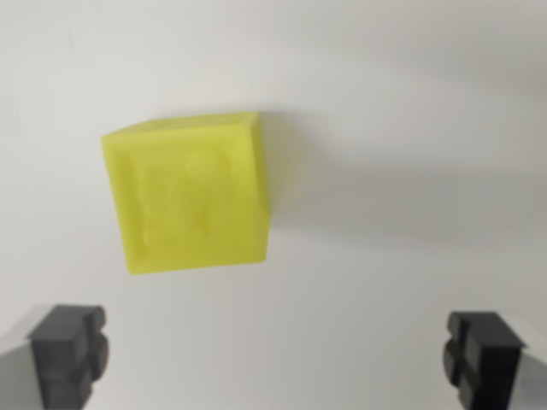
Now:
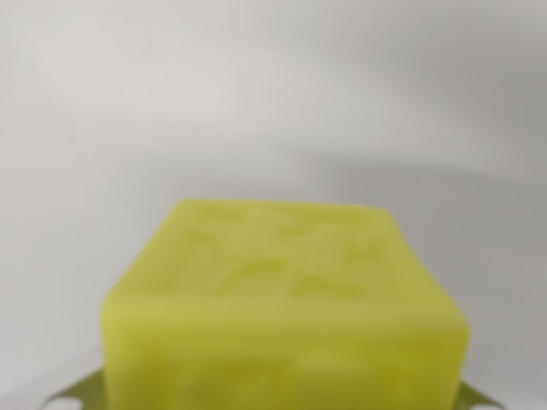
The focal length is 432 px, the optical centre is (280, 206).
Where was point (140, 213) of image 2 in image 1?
[88, 185]
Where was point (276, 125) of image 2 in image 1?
[191, 89]
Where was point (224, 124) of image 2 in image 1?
[146, 94]
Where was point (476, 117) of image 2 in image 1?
[366, 55]
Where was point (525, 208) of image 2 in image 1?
[428, 133]
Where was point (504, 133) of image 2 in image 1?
[394, 66]
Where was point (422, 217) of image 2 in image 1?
[337, 154]
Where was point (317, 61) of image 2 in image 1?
[216, 26]
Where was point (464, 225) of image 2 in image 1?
[376, 157]
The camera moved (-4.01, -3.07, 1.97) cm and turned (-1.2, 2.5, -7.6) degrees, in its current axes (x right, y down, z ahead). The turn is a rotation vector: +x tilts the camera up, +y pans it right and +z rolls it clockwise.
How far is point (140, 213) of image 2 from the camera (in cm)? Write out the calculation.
In image 1: (88, 185)
Lens distortion: small
With the camera's turn undone = (88, 185) rotated by (1.2, -2.5, 7.6) degrees = (70, 148)
Parallax in x = 70 - 140 = -70 px
Pixels from centre = 70 - 280 = -210 px
Depth = (focal length * move right - pixels from centre * move ahead) / parallax = (432 * (-4.01) - (-210) * 1.97) / (-70) = (-1732.32 - (-413.7)) / (-70) = -1318.62 / (-70) = 18.8 cm
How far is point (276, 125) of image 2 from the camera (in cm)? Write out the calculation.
In image 1: (191, 89)
Lens distortion: small
With the camera's turn undone = (191, 89) rotated by (1.2, -2.5, 7.6) degrees = (188, 66)
Parallax in x = 188 - 276 = -88 px
Pixels from centre = 188 - 280 = -92 px
Depth = (focal length * move right - pixels from centre * move ahead) / parallax = (432 * (-4.01) - (-92) * 1.97) / (-88) = (-1732.32 - (-181.24)) / (-88) = -1551.08 / (-88) = 17.6 cm
